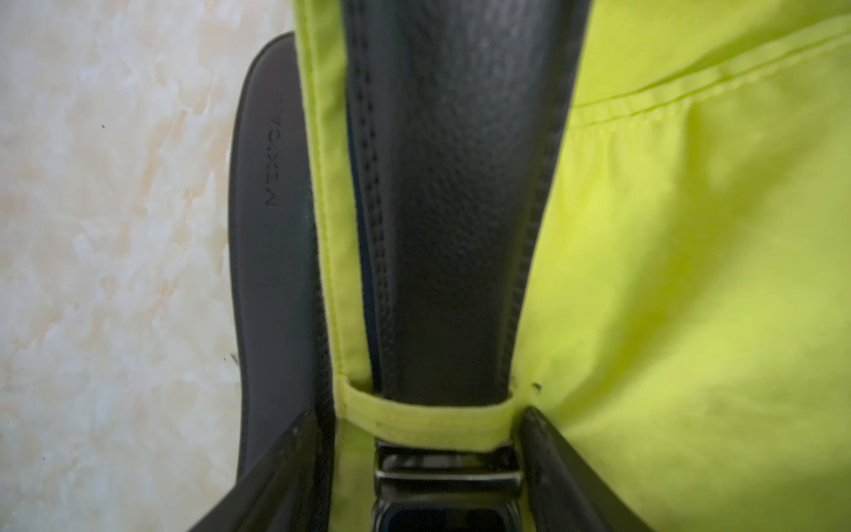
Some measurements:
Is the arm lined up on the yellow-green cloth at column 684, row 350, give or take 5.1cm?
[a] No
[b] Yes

a

